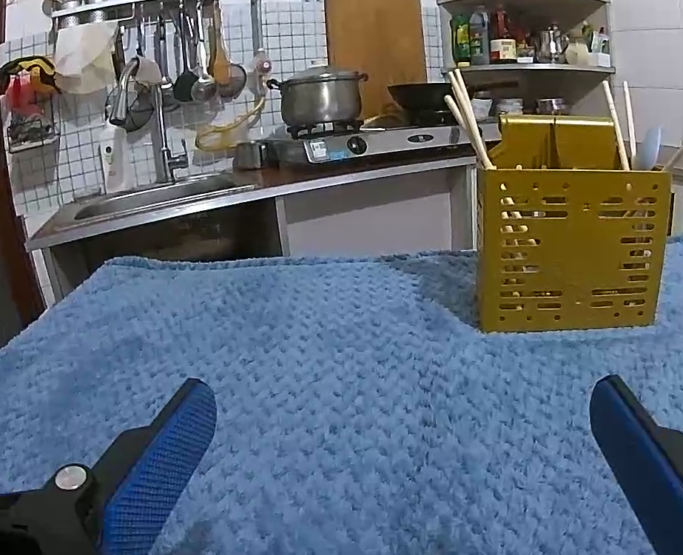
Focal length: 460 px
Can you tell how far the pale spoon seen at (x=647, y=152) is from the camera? ~30.5 cm.
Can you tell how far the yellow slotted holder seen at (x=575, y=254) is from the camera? ~30.9 cm.
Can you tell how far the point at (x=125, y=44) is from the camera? ~125.0 cm.
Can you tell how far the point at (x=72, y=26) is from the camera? ~105.9 cm.
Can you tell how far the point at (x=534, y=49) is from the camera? ~161.0 cm.
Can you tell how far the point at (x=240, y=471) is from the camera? ~23.3 cm.
